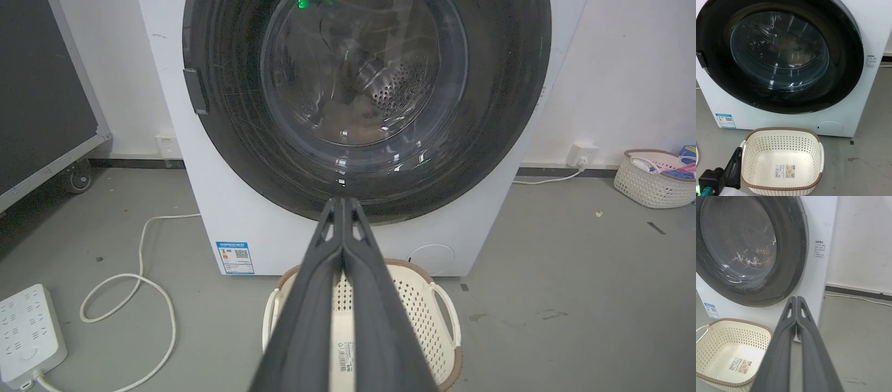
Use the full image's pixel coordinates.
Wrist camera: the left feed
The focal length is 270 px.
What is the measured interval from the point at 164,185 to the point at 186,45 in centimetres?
84.0

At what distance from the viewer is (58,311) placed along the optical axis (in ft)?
1.894

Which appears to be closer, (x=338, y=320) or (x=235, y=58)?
(x=235, y=58)

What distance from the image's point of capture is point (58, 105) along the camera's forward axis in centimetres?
79.6

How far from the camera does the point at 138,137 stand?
103.4 cm

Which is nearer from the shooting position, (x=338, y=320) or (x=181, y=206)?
(x=338, y=320)

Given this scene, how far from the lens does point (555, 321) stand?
60.4 cm

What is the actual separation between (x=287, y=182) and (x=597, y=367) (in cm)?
73.5

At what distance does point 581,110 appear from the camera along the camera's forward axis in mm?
985

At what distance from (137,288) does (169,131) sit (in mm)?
632

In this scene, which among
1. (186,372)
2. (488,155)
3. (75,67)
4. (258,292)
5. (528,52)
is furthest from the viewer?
(75,67)

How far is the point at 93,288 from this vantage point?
630 mm

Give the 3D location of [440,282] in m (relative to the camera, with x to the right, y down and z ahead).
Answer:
(0.244, 0.242, 0.689)

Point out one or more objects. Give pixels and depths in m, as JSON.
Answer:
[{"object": "steel drum", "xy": [402, 87], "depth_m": 0.442}]

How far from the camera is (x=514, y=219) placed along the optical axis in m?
0.905

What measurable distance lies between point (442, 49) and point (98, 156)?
53.78 inches

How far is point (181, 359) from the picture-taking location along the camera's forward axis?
0.511m

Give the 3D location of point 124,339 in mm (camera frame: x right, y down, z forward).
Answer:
(-469, 316, 535)
